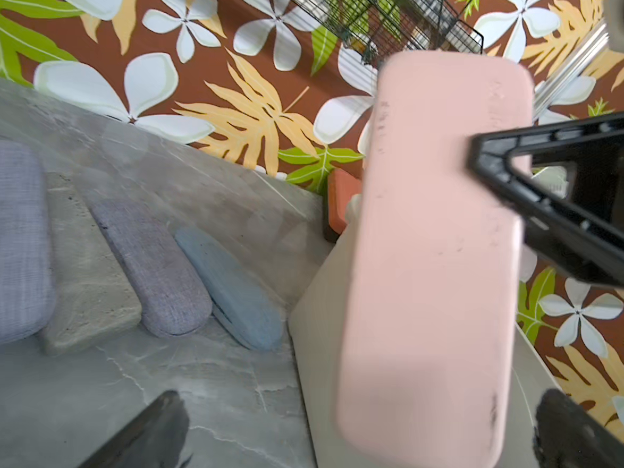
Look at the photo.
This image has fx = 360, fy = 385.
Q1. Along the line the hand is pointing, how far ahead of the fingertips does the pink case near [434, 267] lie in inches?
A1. 2.2 in

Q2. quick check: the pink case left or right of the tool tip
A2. right

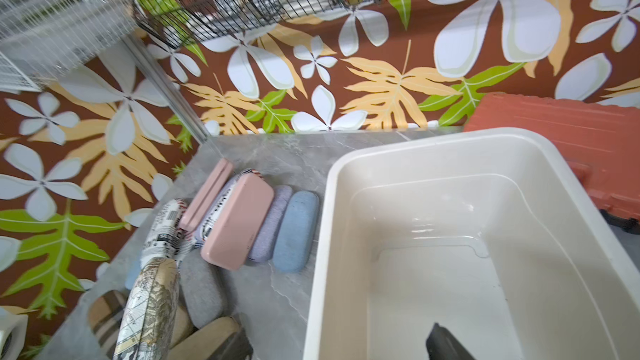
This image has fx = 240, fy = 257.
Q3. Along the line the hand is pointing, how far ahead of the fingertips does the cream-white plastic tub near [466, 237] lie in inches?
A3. 9.9 in

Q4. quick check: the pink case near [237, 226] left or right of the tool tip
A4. left

